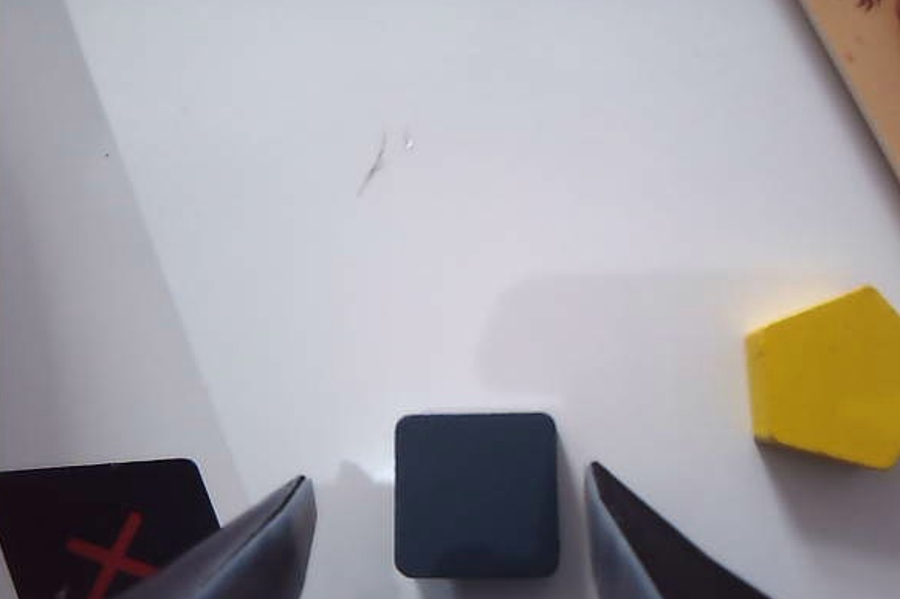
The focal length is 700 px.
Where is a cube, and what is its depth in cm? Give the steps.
Location: (476, 494)
Edges: (477, 414), (477, 579)
Span in the image = 579 − 414 = 165 px
Physical span ≈ 3.2 cm
Depth = focal length × physical span ÷ span in the image = 700 × 3.2 ÷ 165 = 13.6 cm
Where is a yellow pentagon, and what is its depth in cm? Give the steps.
Location: (845, 378)
Edges: (823, 455), (865, 285)
Span in the image = √((865 − 823)² + (455 − 285)²) = 175 px
Physical span ≈ 3.4 cm
Depth = focal length × physical span ÷ span in the image = 700 × 3.4 ÷ 175 = 13.6 cm
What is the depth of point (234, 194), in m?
0.16
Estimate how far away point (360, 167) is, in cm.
16.0
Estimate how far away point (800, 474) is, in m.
0.14
